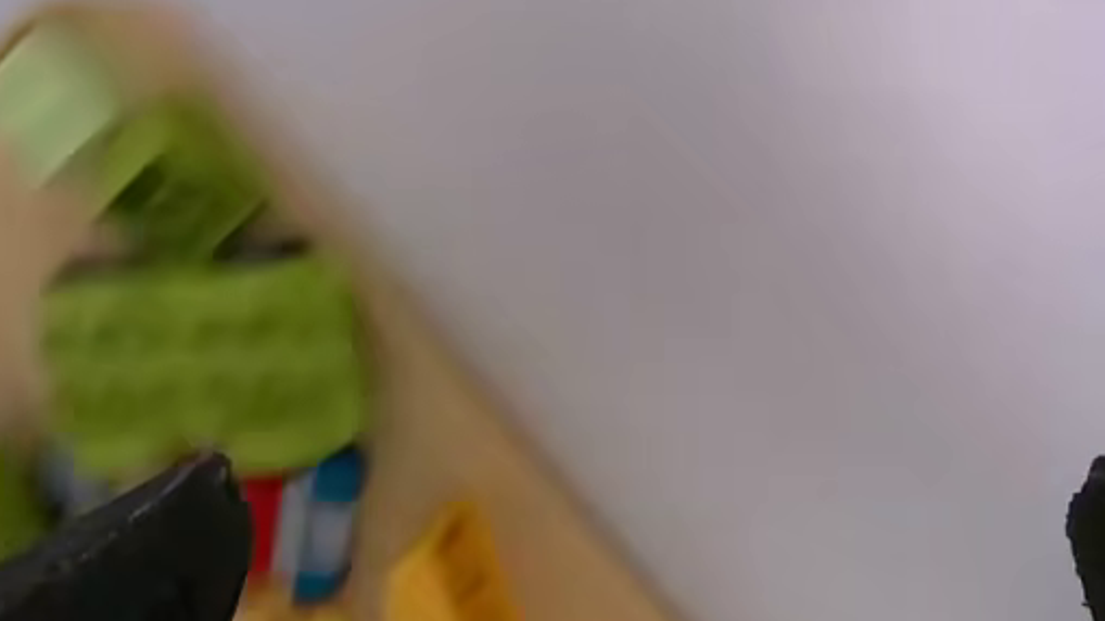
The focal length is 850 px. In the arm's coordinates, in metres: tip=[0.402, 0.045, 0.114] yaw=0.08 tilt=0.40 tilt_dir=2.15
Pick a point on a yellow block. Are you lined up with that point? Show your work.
Yellow block: at (456, 613)
Where the gripper would land: (755, 270)
Offset right in the image: about -0.078 m
Offset up in the image: about -0.091 m
Image right, in the arm's axes = (cos(yaw), sin(yaw)) = (cos(0.08), sin(0.08)) = (0.997, 0.080)
Image up, in the arm's axes = (-sin(yaw), cos(yaw)) = (-0.080, 0.997)
Move = offset right * image right + offset up * image up = -0.078 * (0.997, 0.080) + (-0.091) * (-0.080, 0.997) = (-0.070, -0.097) m
Goal = tip + move = (0.402, 0.045) + (-0.070, -0.097) = (0.332, -0.052) m
Length of the move = sqrt((-0.070)^2 + (-0.097)^2) = 0.120 m
Lined up (within 0.02 m)? 0.120 >= 0.02, so no
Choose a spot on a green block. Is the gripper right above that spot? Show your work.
Green block: at (207, 359)
Where the gripper would land: (755, 270)
Offset right in the image: about -0.144 m
Offset up in the image: about -0.022 m
Image right, in the arm's axes = (cos(yaw), sin(yaw)) = (cos(0.08), sin(0.08)) = (0.997, 0.080)
Image up, in the arm's axes = (-sin(yaw), cos(yaw)) = (-0.080, 0.997)
Move = offset right * image right + offset up * image up = -0.144 * (0.997, 0.080) + (-0.022) * (-0.080, 0.997) = (-0.142, -0.033) m
Goal = tip + move = (0.402, 0.045) + (-0.142, -0.033) = (0.260, 0.012) m
Length of the move = sqrt((-0.142)^2 + (-0.033)^2) = 0.146 m
Lined up (within 0.02 m)? 0.146 >= 0.02, so no
